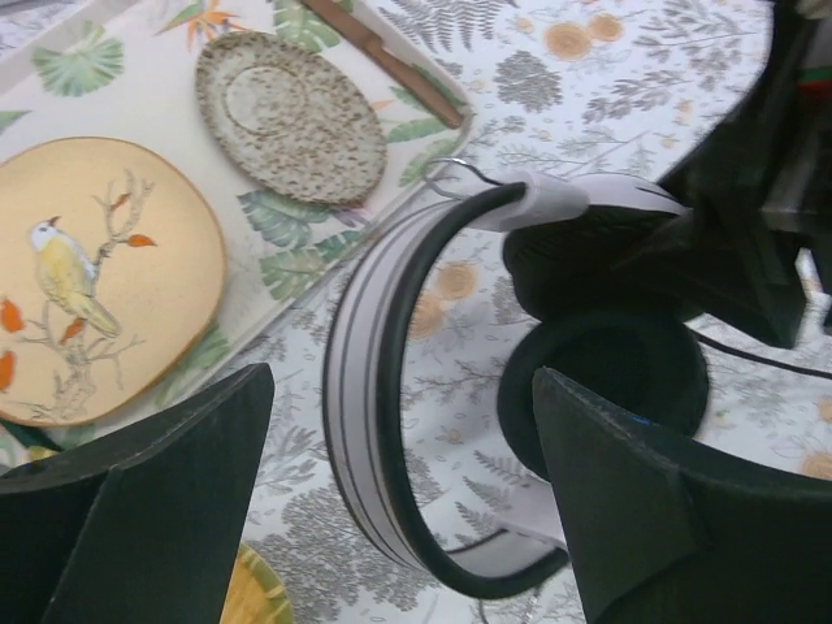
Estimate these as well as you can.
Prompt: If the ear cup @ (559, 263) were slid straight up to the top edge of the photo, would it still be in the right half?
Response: yes

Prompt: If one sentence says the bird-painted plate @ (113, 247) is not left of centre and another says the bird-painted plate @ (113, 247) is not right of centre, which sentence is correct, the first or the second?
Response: the second

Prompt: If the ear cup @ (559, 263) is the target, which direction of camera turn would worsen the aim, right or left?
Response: left

